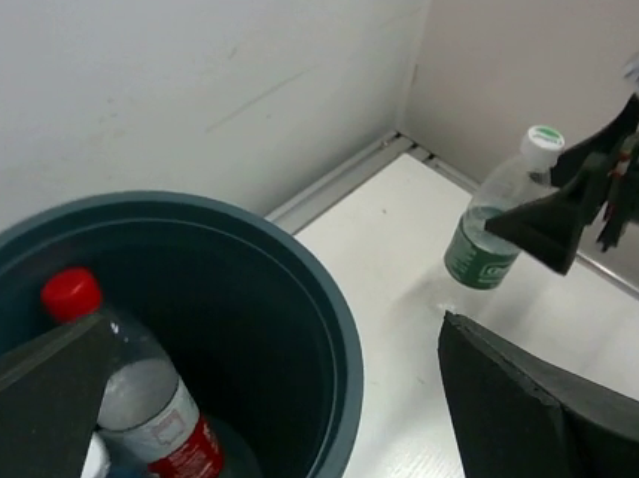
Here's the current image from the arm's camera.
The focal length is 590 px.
closer to viewer the point at (46, 459) vs the point at (99, 115): the point at (46, 459)
nearer to lens (the point at (435, 125) / the point at (554, 417)): the point at (554, 417)
the point at (526, 97) camera range: 0.75 meters
the point at (388, 233) camera range: 0.71 meters
